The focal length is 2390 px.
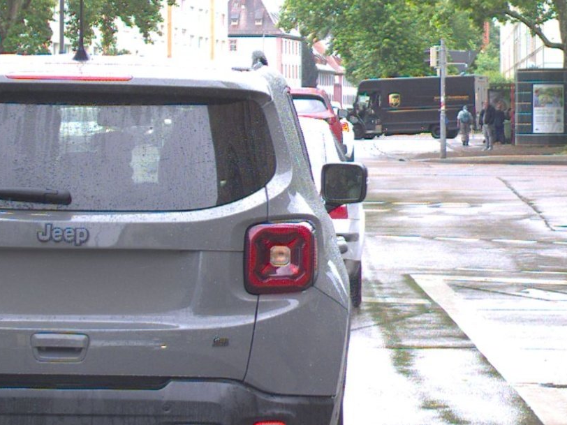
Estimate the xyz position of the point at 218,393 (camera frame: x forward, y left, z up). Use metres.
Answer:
(7.13, 0.19, -0.53)

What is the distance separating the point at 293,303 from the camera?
7238 mm

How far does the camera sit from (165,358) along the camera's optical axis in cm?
709

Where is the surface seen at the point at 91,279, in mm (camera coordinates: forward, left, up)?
(7024, 559, -195)

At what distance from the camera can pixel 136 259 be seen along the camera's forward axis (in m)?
7.02

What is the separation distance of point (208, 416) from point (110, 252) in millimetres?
561

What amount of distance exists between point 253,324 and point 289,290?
0.55 feet

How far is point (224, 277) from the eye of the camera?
710cm

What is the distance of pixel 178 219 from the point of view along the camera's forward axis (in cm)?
692

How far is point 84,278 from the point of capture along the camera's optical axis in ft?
23.2

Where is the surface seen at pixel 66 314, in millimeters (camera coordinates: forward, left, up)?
(7039, 633, -296)

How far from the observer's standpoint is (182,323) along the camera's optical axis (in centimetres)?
708

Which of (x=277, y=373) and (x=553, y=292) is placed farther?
(x=553, y=292)

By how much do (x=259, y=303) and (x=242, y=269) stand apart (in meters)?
0.11

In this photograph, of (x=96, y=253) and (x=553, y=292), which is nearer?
(x=96, y=253)

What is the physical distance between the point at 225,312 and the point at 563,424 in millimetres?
4881

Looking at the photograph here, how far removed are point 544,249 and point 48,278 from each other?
748 inches

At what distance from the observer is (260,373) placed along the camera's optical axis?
23.1 feet

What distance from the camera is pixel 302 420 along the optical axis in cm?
707

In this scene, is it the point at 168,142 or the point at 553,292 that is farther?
the point at 553,292

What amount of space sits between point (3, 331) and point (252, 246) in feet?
2.53
